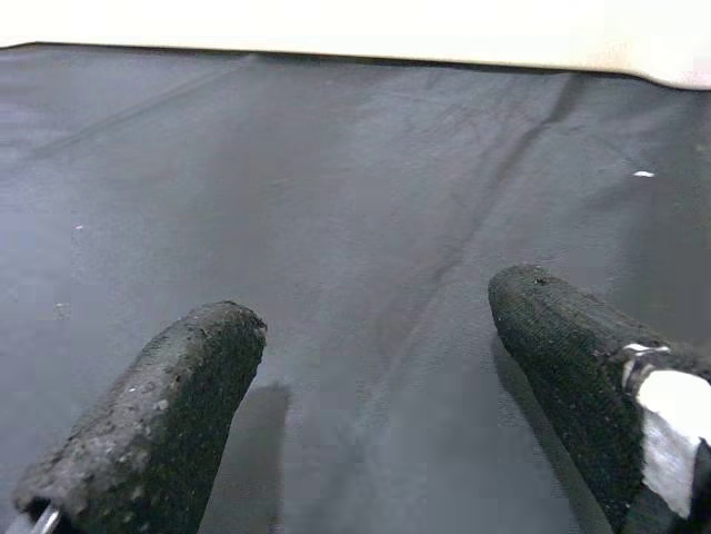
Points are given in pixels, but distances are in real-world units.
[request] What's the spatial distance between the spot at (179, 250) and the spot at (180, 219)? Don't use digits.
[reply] twenty millimetres
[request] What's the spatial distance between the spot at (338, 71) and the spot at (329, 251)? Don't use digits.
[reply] one hundred forty-five millimetres
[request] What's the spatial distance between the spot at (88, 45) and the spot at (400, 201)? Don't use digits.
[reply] two hundred eighty-nine millimetres
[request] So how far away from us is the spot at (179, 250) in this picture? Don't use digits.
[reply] one hundred eighty millimetres
